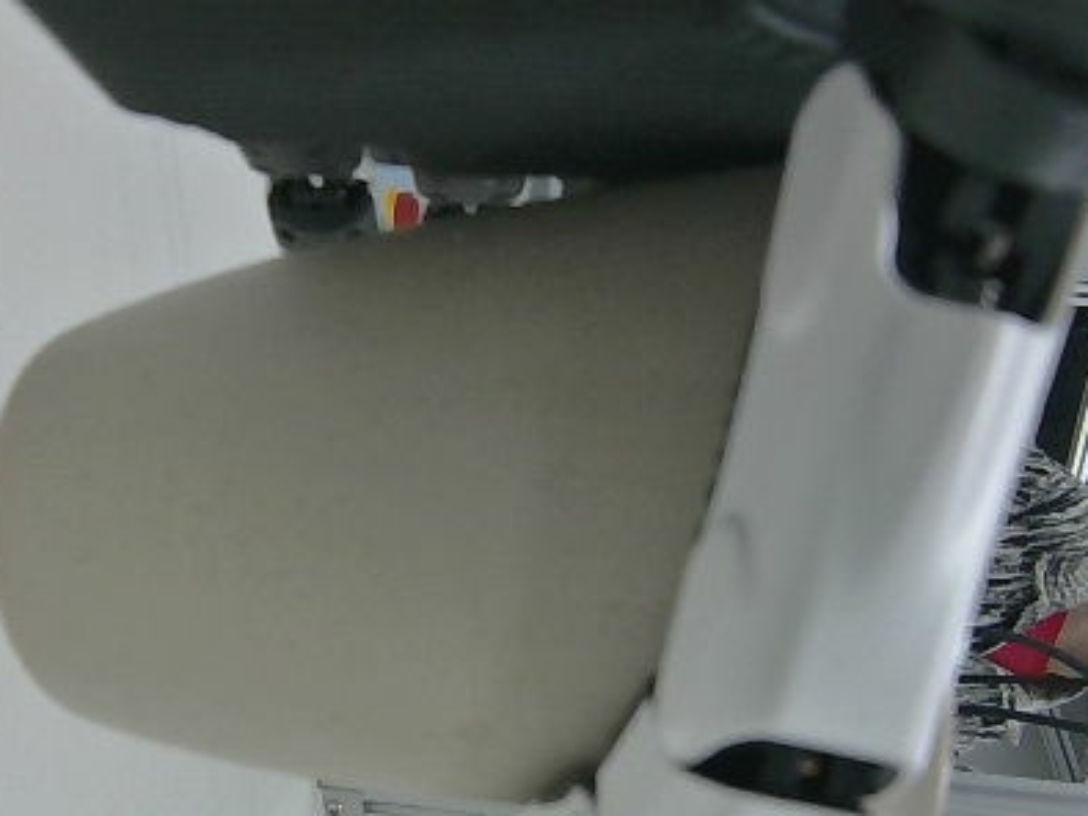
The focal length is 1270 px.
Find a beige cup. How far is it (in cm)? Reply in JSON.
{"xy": [381, 511], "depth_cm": 11.4}
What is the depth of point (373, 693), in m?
0.117
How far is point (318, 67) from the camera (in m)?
0.091
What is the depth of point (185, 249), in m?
0.458
